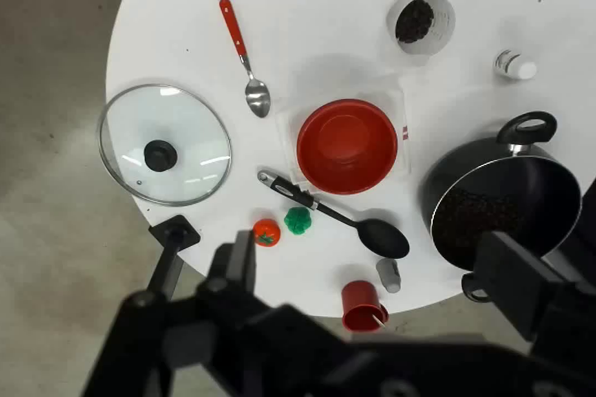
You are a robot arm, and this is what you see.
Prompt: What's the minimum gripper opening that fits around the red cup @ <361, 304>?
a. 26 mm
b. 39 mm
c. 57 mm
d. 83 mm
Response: d. 83 mm

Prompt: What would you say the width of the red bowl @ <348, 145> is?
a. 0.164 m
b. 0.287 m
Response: a. 0.164 m

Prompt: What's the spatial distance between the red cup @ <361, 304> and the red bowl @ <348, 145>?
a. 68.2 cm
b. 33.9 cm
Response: b. 33.9 cm

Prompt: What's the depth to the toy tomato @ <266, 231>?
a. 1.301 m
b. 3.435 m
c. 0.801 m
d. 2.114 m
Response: c. 0.801 m

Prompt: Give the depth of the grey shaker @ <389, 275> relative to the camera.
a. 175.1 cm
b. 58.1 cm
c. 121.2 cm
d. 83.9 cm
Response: d. 83.9 cm

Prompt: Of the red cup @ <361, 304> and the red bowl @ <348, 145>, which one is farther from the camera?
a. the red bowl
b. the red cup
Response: b. the red cup

